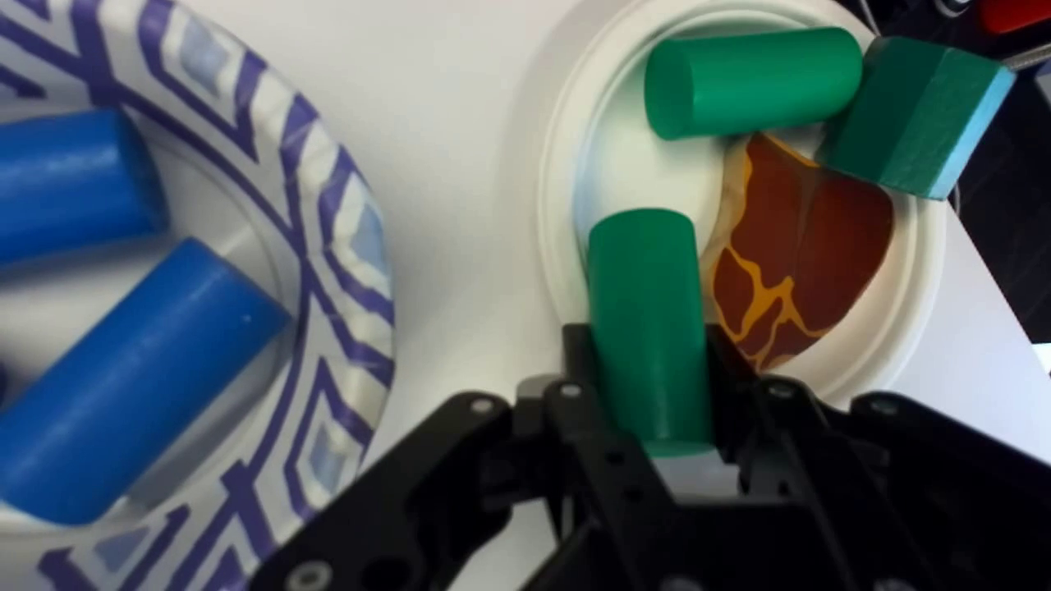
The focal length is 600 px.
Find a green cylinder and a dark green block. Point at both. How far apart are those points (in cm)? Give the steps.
Green cylinder: pixel (750, 83), depth ~ 17.4 cm
Dark green block: pixel (906, 132), depth ~ 17.6 cm
Gap in the image plane ~ 4.8 cm
Depth gap = 17.6 - 17.4 = 0.2 cm
Straight-line distance = sqrt(gap in the image plane**2 + depth gap**2) = sqrt(4.8**2 + 0.2**2) = 4.8 cm
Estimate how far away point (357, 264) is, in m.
0.13
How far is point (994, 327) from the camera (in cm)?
24.3
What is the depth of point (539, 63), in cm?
18.3
